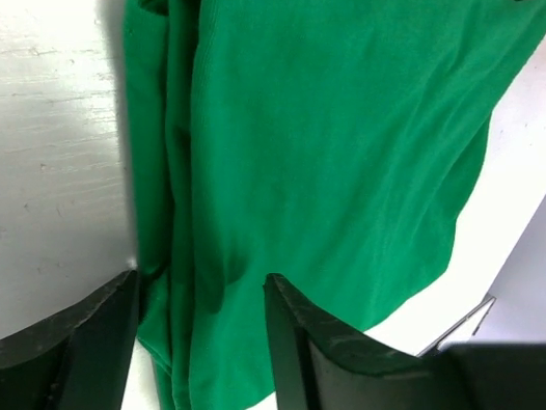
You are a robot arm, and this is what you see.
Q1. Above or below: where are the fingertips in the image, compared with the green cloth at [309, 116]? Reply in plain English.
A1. In the image, the fingertips are below the green cloth at [309, 116].

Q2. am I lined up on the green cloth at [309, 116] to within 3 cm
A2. No.

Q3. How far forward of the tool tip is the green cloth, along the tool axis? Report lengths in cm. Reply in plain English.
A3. Estimated 4.0 cm.

